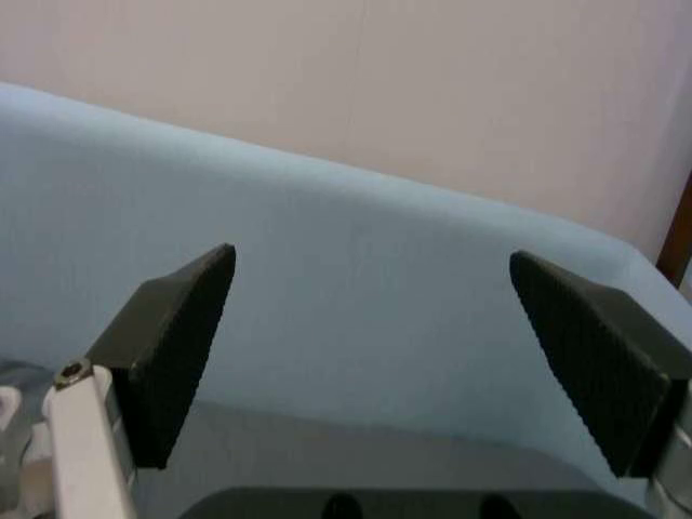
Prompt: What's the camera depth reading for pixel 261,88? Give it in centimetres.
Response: 56.5 centimeters

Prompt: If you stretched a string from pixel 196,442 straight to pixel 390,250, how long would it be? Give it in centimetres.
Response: 25.2 centimeters

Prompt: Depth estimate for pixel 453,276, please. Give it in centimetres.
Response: 35.3 centimeters

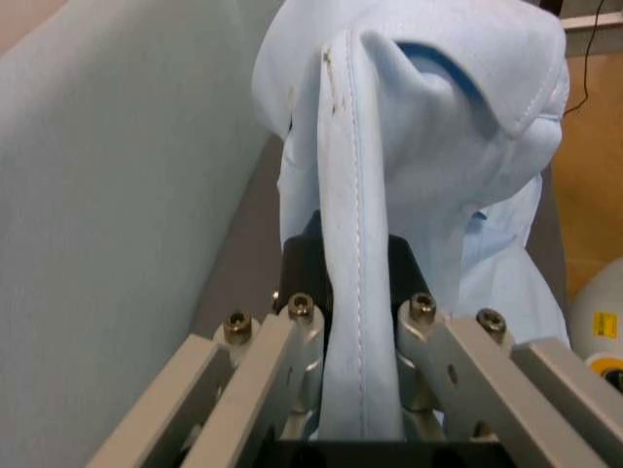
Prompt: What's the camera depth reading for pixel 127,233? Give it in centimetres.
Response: 52.1 centimeters

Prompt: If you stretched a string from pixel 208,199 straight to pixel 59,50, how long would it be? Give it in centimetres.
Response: 31.8 centimeters

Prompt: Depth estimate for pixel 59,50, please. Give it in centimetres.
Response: 44.0 centimeters

